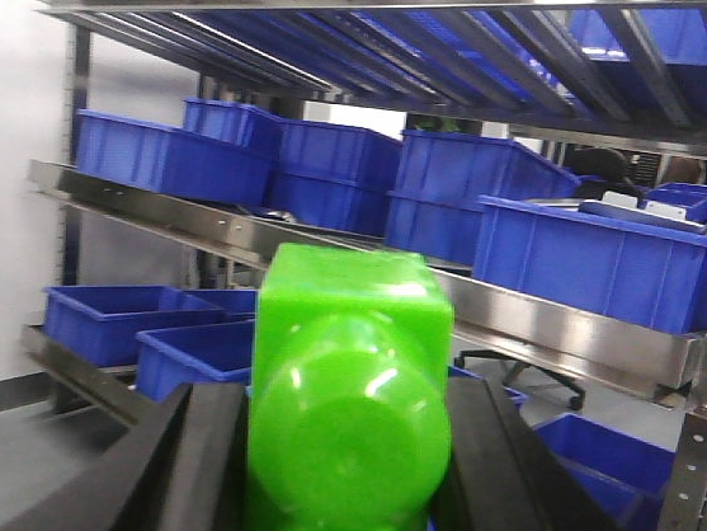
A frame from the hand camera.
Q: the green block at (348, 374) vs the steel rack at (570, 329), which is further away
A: the steel rack
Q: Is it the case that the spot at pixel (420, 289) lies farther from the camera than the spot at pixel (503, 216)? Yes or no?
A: no
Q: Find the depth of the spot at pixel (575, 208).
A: 109.0 centimetres
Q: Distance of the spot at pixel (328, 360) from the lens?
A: 8.9 centimetres
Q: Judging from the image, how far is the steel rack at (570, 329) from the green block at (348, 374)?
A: 101.0 centimetres
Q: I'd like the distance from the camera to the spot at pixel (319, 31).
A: 145.9 centimetres
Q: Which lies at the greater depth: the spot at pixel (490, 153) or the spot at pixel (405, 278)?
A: the spot at pixel (490, 153)
